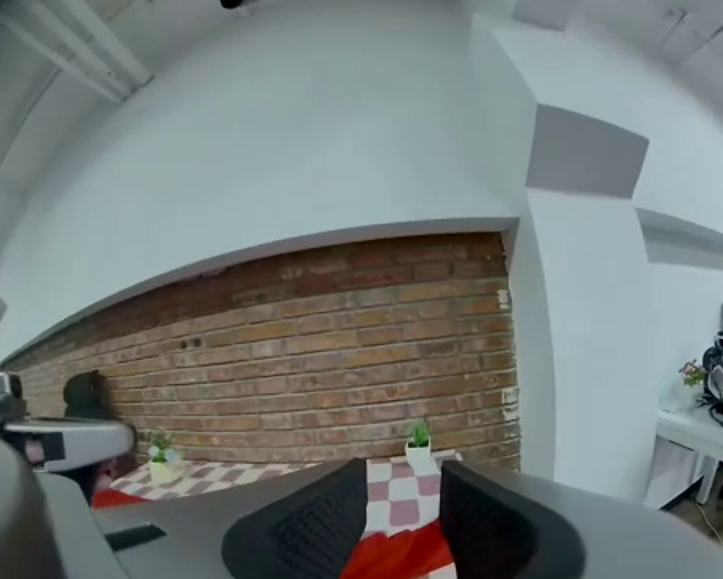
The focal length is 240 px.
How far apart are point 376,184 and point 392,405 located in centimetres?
63.2

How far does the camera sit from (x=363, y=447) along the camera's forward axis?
2.108 ft

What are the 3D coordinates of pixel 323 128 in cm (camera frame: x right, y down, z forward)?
(-12.8, -50.2, 72.6)

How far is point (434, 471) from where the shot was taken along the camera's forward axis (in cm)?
49.6

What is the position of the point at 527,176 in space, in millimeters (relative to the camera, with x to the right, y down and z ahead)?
(403, -311, 523)

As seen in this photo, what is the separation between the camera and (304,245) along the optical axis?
2.344 feet

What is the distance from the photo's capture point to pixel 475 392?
0.626 m

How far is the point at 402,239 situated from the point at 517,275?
0.366 meters

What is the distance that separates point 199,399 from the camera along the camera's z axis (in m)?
0.757

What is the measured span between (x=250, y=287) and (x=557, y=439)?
1.009 meters

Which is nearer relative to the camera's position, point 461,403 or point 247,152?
point 461,403

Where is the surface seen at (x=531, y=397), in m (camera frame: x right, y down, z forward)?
(0.477, 0.289, 0.523)

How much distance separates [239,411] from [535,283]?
988mm

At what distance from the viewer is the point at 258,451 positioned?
2.255 ft

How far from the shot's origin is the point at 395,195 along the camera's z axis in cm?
64.1

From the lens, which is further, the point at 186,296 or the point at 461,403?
the point at 186,296

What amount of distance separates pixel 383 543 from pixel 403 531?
4.6 cm

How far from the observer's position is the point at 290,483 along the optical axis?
0.214ft

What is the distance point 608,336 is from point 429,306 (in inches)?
20.26

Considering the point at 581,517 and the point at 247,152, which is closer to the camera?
the point at 581,517

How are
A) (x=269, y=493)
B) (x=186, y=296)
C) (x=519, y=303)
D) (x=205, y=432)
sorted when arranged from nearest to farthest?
(x=269, y=493) → (x=519, y=303) → (x=205, y=432) → (x=186, y=296)

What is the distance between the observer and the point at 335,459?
646mm

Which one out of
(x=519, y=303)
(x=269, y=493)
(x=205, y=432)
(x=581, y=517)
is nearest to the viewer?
(x=581, y=517)
